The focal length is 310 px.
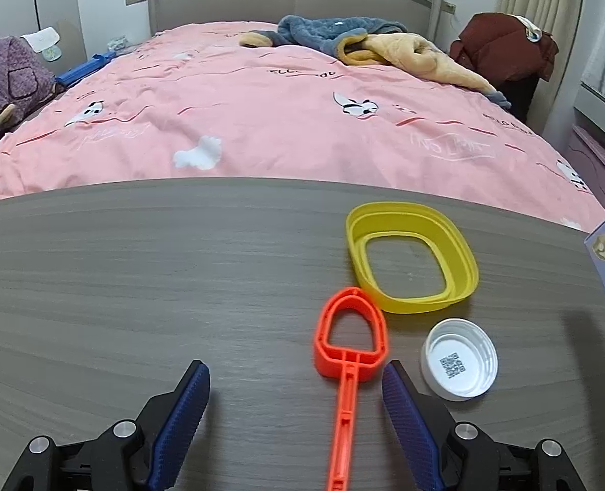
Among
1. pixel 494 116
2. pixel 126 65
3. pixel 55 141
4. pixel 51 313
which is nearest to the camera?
pixel 51 313

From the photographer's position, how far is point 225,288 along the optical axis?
156 millimetres

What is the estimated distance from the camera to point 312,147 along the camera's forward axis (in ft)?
1.217

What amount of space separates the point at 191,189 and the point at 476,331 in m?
0.198

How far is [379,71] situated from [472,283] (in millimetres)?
774

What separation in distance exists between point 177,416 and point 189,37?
1630 mm

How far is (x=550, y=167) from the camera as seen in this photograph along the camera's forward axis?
50.0cm

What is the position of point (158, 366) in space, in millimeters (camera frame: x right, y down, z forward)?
(-66, 53, 124)

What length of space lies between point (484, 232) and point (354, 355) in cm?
14.5

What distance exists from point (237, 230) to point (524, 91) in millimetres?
1649

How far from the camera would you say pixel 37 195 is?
0.212 metres

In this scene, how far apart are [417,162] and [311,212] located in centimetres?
25.5

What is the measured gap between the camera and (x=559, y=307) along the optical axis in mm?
160

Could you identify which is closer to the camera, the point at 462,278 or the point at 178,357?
the point at 178,357

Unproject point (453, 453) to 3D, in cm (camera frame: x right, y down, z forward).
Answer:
(4.1, 5.3, 6.2)

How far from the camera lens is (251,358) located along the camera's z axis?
0.429 feet

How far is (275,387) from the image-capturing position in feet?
0.401

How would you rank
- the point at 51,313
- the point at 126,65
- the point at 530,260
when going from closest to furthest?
the point at 51,313, the point at 530,260, the point at 126,65

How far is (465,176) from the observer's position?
1.247 feet

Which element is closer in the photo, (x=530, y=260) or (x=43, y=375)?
(x=43, y=375)

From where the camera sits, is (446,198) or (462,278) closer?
(462,278)

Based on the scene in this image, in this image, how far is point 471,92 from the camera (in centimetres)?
83.1

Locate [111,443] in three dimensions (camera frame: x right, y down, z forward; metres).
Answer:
(-0.050, 0.049, 0.058)
